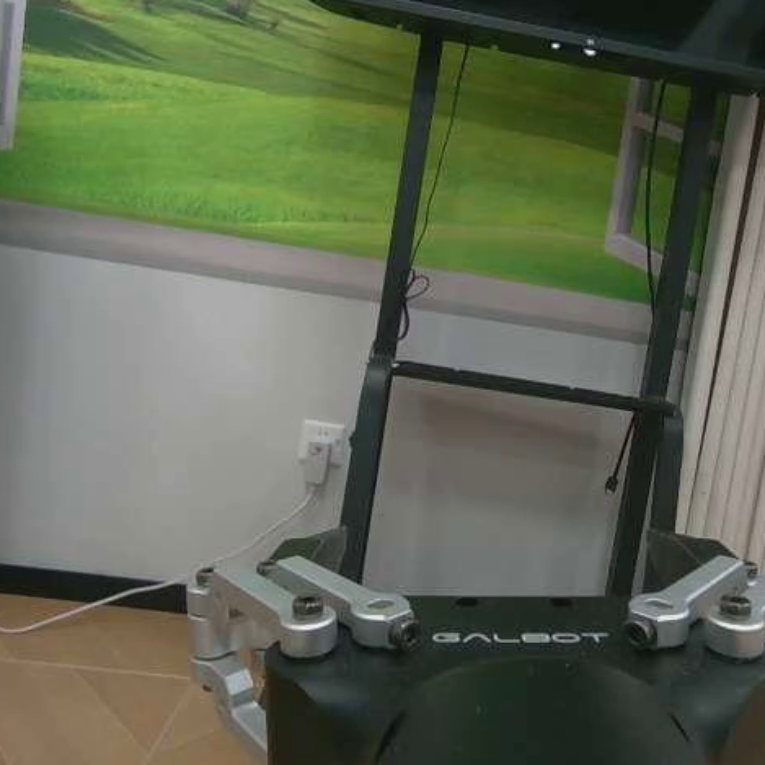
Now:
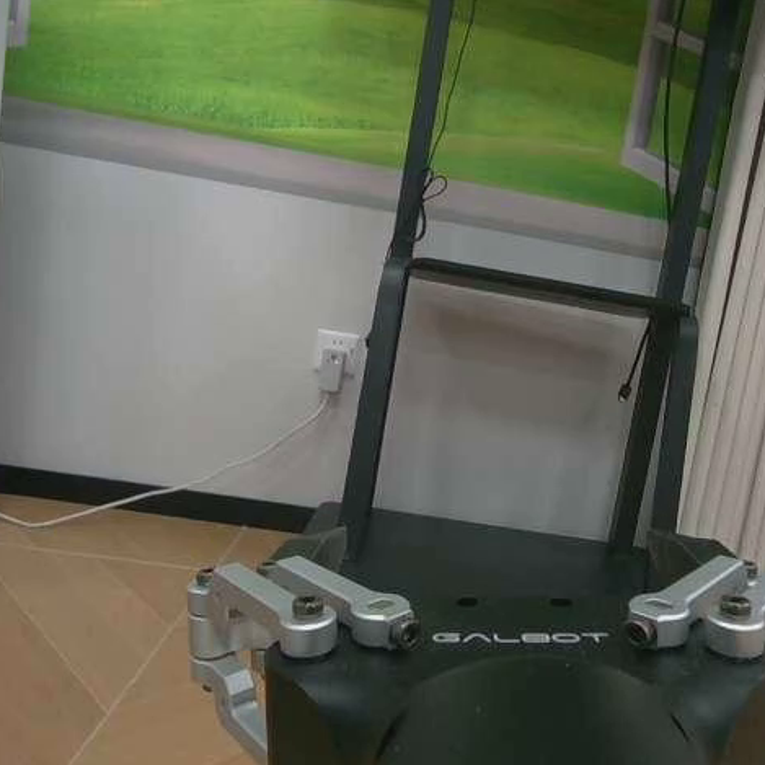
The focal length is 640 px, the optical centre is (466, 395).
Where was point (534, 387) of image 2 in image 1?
[522, 472]
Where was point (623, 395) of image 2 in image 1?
[610, 487]
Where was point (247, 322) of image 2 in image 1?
[232, 414]
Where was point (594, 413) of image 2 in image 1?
[583, 496]
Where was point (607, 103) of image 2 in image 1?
[589, 191]
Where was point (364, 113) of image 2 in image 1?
[348, 206]
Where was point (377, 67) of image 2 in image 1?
[360, 162]
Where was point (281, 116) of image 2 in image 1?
[265, 211]
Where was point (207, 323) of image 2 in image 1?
[193, 416]
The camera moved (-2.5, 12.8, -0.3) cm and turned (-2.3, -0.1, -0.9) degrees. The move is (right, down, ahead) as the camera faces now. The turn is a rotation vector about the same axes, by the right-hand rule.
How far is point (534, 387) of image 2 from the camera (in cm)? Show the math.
Same point in image 1: (522, 472)
Lens distortion: small
Without the rotation = (522, 472) rotated by (2.3, 0.1, 0.9) degrees = (522, 447)
Shift in y = 447 - 387 = 60 px
Pixels from centre = 447 - 395 = 52 px
Depth = (focal length * move down - pixels from centre * move ahead) / shift = (640 * 12.8 - 52 * (-0.3)) / 60 = (8192 - (-15.6)) / 60 = 8207.6 / 60 = 136.8 cm
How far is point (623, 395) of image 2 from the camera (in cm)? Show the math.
Same point in image 1: (610, 487)
Lens distortion: small
Without the rotation = (610, 487) rotated by (2.3, 0.1, 0.9) degrees = (609, 463)
Shift in y = 463 - 395 = 68 px
Pixels from centre = 463 - 395 = 68 px
Depth = (focal length * move down - pixels from centre * move ahead) / shift = (640 * 12.8 - 68 * (-0.3)) / 68 = (8192 - (-20.4)) / 68 = 8212.4 / 68 = 120.8 cm
